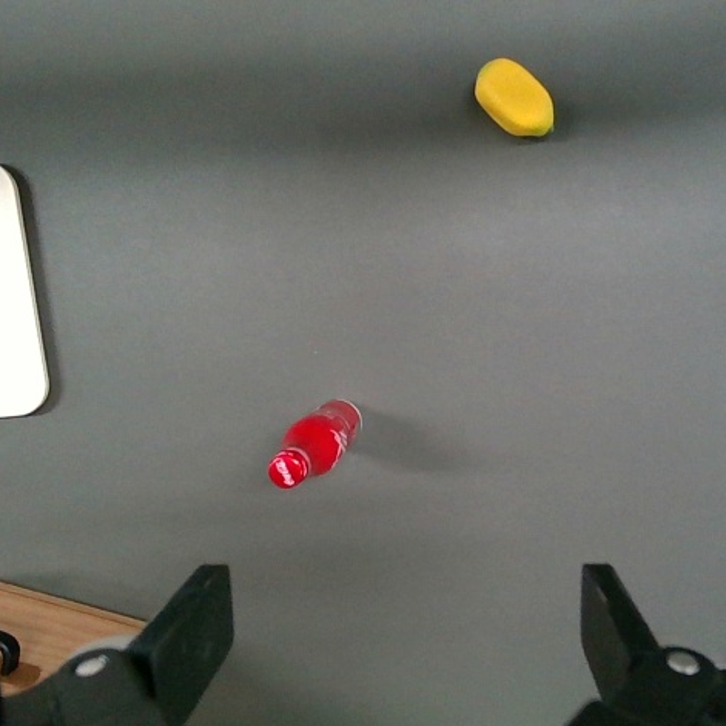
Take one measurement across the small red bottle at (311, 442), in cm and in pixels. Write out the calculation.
Physical size ≈ 4.9 cm
Endpoints: (293, 424), (333, 464)
Size in the image = √((333 − 293)² + (464 − 424)²) = 57 px
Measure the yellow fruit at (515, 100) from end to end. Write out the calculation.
Physical size ≈ 8.2 cm
Endpoints: (482, 67), (549, 133)
Size in the image = √((549 − 482)² + (133 − 67)²) = 94 px
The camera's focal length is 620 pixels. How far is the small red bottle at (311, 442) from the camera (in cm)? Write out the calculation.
Distance = focal length × physical size / size in the image = 620 × 4.9 / 57 = 53.3 cm
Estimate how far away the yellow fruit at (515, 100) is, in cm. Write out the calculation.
Distance = focal length × physical size / size in the image = 620 × 8.2 / 94 = 54.1 cm
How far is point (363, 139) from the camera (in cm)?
58.6
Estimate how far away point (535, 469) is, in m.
0.628
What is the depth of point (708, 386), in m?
0.610
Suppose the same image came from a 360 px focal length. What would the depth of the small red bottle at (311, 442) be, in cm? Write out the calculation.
Distance = focal length × physical size / size in the image = 360 × 4.9 / 57 = 30.9 cm
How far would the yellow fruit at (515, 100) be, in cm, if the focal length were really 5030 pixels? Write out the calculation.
Distance = focal length × physical size / size in the image = 5030 × 8.2 / 94 = 438.8 cm
